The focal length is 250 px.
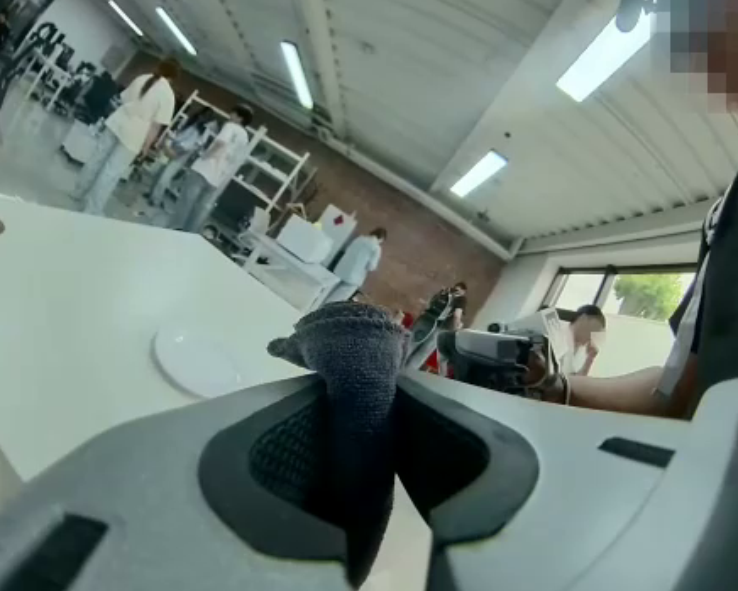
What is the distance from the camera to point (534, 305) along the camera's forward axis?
146.91 inches

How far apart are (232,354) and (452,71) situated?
2.886m

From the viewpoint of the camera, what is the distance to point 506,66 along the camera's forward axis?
1494 millimetres

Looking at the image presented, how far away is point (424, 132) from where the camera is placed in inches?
125.49

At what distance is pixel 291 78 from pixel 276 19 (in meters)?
1.347

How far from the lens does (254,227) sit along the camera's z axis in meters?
3.861

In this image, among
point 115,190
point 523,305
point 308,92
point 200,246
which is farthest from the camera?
point 523,305

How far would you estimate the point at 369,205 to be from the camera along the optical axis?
4716 millimetres

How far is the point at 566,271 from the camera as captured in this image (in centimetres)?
359.5

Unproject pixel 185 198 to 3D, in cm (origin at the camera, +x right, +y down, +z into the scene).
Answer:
(-210.0, -102.8, 237.5)

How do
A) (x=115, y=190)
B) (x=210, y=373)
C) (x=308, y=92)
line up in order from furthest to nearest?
(x=308, y=92) > (x=115, y=190) > (x=210, y=373)

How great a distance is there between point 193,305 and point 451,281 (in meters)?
4.841

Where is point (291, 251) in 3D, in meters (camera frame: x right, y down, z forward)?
(-0.626, -0.347, 2.007)

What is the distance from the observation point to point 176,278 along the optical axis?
51.6cm

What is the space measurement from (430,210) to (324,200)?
82.56 inches

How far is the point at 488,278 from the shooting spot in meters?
4.906

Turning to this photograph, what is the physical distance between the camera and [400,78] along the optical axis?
2329 millimetres

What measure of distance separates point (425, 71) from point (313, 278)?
95.36 inches

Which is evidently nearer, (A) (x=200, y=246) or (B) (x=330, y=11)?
(A) (x=200, y=246)

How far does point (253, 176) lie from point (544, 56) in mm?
4980

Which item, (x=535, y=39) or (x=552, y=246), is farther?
(x=552, y=246)

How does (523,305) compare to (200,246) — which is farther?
(523,305)

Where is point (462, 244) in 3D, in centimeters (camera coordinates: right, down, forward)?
(184.9, -95.2, 482.5)
